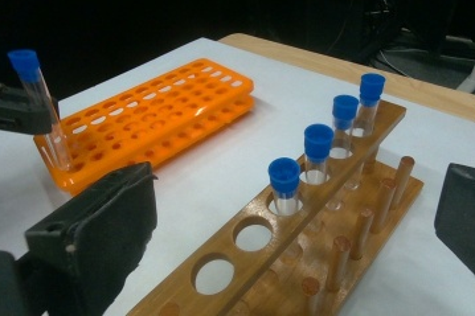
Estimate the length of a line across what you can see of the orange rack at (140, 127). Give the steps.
Real span ~ 23.9 cm
Edge pixels: (50, 169), (249, 79)
Apparent span = sqrt((249 - 50)**2 + (169 - 79)**2) = 218 px
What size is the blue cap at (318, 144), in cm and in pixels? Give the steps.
Real span ~ 2.1 cm
Edge pixels: (318, 124), (318, 161)
Apparent span = 161 - 124 = 37 px
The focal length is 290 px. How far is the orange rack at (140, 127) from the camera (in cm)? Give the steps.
Distance = focal length * real span / apparent span = 290 * 23.9 / 218 = 31.8 cm
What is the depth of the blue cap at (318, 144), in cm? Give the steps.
Distance = focal length * real span / apparent span = 290 * 2.1 / 37 = 16.5 cm
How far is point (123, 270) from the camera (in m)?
0.072
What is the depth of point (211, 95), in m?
0.355
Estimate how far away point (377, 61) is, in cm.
178.9
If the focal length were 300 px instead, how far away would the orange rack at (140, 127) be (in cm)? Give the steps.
Distance = focal length * real span / apparent span = 300 * 23.9 / 218 = 32.9 cm
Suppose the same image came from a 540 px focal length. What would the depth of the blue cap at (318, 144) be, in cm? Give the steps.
Distance = focal length * real span / apparent span = 540 * 2.1 / 37 = 30.6 cm
